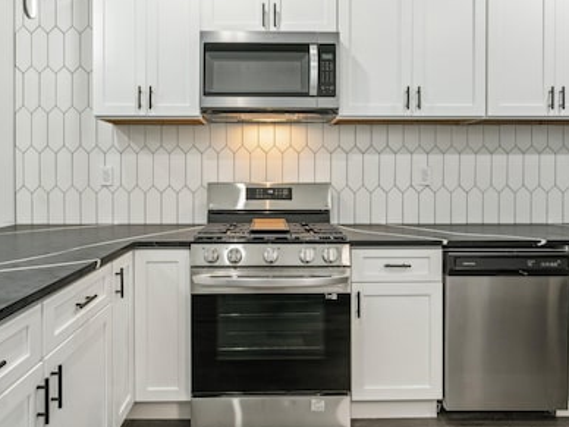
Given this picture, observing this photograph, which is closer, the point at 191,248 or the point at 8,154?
the point at 191,248

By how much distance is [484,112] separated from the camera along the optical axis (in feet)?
8.80

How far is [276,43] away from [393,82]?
68cm

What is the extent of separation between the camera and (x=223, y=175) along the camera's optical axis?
2.98 metres

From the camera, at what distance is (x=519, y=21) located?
2642 millimetres

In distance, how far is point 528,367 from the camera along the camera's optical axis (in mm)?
2465

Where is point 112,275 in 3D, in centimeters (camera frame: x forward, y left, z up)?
(209, 74, -26)

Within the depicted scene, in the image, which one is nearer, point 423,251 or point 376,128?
point 423,251

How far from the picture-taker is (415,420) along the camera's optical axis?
2552 mm

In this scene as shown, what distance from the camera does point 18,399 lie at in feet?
4.15

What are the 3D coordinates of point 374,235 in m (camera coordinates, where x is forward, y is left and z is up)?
(2.57, -0.47, -0.11)

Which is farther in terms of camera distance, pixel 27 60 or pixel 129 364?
pixel 27 60

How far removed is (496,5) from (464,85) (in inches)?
18.3

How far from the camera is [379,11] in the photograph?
2.60 meters

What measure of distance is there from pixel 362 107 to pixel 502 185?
1073 millimetres

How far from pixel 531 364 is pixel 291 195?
1516mm

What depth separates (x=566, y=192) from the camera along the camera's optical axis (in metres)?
3.06

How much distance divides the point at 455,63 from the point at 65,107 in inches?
90.1

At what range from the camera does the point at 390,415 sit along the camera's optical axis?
257 cm

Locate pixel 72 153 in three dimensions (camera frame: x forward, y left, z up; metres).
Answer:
(2.96, 1.30, 0.37)

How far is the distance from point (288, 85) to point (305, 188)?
2.25 feet
